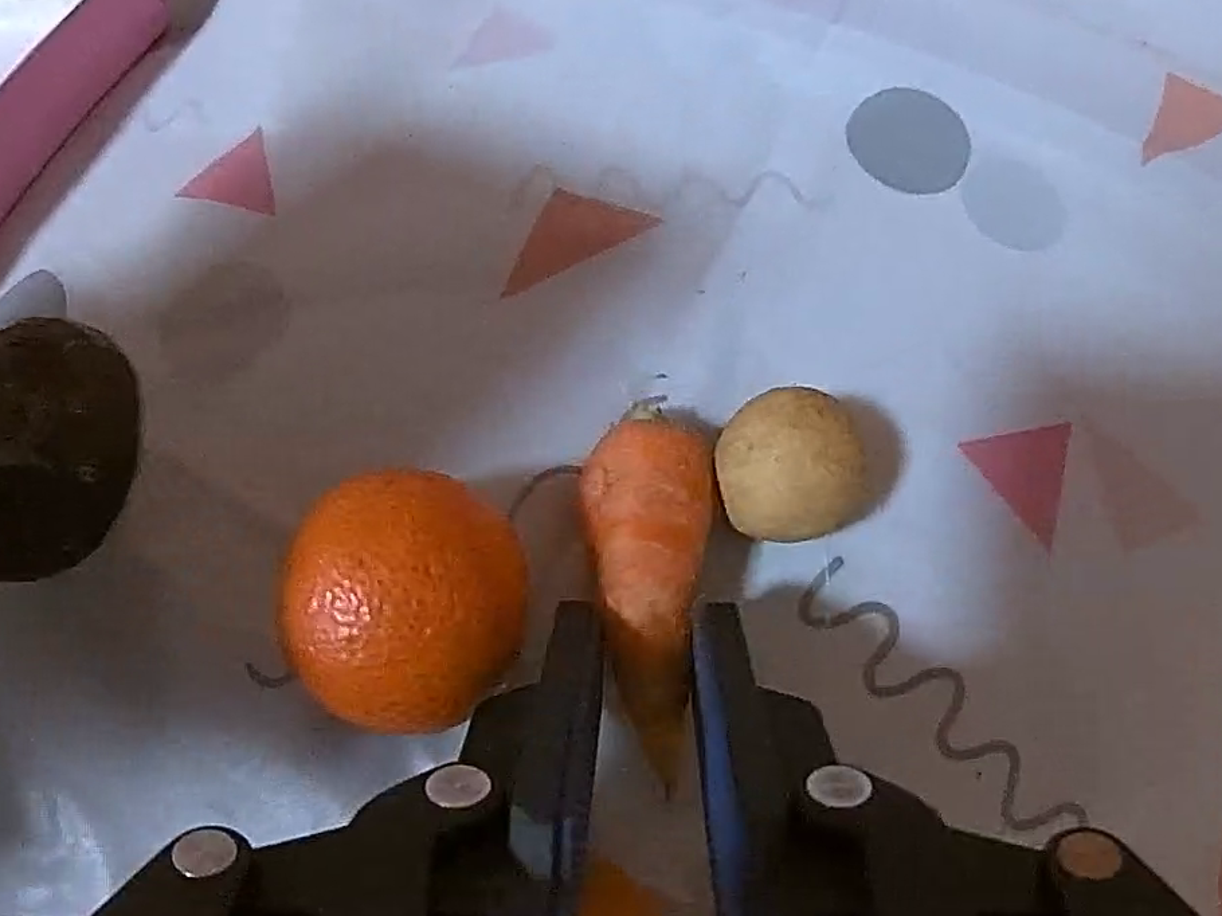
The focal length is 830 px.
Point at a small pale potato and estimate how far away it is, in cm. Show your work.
Pixel: (787, 464)
Edges: (778, 389), (804, 540)
Span in the image = √((804 - 778)² + (540 - 389)²) = 153 px
True span ≈ 2.5 cm
Depth = focal length × true span / span in the image = 830 × 2.5 / 153 = 13.6 cm
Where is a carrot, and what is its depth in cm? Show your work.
Pixel: (650, 544)
Edges: (648, 403), (648, 763)
Span in the image = 763 - 403 = 360 px
True span ≈ 5.9 cm
Depth = focal length × true span / span in the image = 830 × 5.9 / 360 = 13.6 cm
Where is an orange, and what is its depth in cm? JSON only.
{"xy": [402, 601], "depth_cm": 10.1}
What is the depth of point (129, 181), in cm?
17.5
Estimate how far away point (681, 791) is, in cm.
12.0
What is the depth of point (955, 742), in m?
0.12
